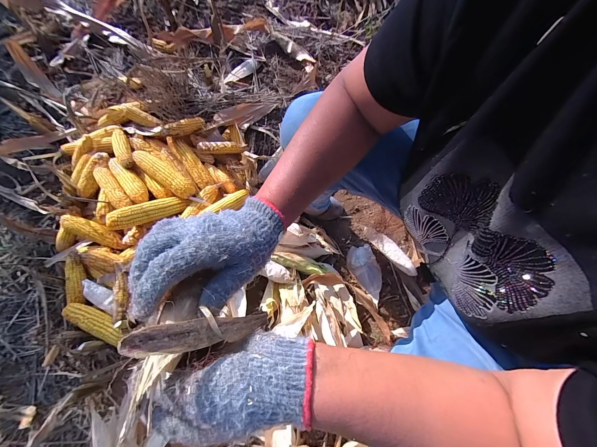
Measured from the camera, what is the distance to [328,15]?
1299 mm

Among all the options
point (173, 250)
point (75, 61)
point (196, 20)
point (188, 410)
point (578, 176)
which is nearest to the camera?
point (578, 176)

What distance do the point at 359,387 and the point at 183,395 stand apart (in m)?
0.138

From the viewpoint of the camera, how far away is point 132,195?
2.366 ft

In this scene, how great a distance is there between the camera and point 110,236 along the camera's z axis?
29.84 inches

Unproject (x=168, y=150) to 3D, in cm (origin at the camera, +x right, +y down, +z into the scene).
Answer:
(-40.8, -22.9, 79.6)

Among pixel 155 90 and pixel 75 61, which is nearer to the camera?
pixel 155 90

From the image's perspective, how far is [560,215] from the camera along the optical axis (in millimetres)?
169

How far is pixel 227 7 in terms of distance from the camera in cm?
116.0

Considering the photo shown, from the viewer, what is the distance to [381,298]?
2.379ft

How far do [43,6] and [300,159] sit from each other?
168.4cm

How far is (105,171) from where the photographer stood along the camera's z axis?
75.4 cm

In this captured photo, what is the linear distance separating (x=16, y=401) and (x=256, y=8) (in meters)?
1.633

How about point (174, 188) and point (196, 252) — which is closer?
point (196, 252)

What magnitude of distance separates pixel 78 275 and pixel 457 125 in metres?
0.908

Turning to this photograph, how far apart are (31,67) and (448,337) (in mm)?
1646

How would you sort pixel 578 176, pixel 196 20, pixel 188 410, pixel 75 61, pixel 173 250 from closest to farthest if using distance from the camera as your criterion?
pixel 578 176, pixel 188 410, pixel 173 250, pixel 75 61, pixel 196 20

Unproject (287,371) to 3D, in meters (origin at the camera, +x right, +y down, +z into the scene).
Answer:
(-0.009, 0.120, 0.205)

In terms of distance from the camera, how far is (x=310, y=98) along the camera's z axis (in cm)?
39.4

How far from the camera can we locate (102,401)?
63.4cm

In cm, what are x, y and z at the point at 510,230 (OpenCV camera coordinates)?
(16.6, 0.6, 19.8)

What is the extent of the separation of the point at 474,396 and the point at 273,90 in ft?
3.455

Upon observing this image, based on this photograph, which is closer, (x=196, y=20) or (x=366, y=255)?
(x=366, y=255)
